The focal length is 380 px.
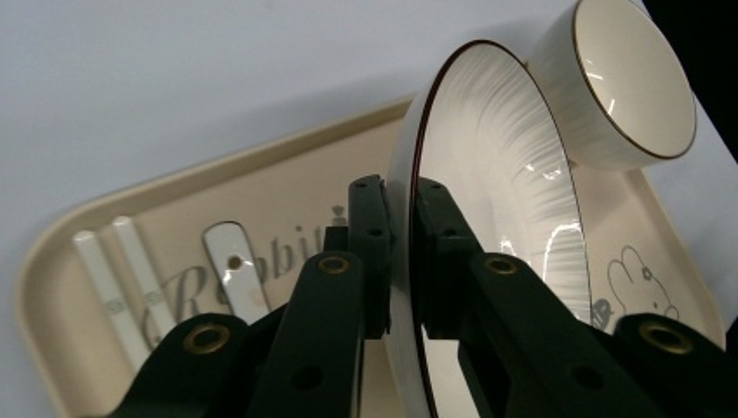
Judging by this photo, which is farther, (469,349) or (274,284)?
(274,284)

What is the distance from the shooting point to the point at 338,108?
210 mm

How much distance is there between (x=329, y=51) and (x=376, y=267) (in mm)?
171

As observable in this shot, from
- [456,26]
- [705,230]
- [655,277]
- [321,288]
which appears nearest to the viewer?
[321,288]

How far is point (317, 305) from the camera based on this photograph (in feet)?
0.210

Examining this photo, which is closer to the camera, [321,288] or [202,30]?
[321,288]

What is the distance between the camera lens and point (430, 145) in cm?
16.6

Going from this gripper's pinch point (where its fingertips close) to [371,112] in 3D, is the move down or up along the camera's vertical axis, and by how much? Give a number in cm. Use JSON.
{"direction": "up", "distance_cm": 5.4}

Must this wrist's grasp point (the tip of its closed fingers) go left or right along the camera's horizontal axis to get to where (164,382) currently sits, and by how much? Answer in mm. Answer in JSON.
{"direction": "left", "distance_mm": 38}

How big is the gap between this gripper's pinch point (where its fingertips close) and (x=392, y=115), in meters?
0.118

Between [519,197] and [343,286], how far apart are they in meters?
0.158

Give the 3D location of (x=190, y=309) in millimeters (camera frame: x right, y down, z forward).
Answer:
(-73, 41, 154)

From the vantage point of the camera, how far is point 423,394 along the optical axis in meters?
0.080

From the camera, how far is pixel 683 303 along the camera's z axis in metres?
0.303

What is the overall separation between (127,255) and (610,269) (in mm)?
305

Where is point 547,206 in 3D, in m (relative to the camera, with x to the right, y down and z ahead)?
(0.097, -0.002, 0.204)

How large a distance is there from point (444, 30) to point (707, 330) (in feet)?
1.046

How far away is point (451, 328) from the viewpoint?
3.31 inches

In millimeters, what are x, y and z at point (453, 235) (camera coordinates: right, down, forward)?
(19, 6, 83)

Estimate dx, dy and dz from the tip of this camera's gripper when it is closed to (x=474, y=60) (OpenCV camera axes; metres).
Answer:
(0.033, -0.063, 0.043)

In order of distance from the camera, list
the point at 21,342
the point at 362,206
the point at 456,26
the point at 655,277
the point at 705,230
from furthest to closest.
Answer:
the point at 705,230
the point at 655,277
the point at 456,26
the point at 21,342
the point at 362,206

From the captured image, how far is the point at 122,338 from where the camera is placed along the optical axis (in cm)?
14.1

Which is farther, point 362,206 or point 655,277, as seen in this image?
point 655,277

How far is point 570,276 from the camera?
198mm

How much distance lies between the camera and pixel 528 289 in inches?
2.66

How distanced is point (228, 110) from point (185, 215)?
0.182 ft
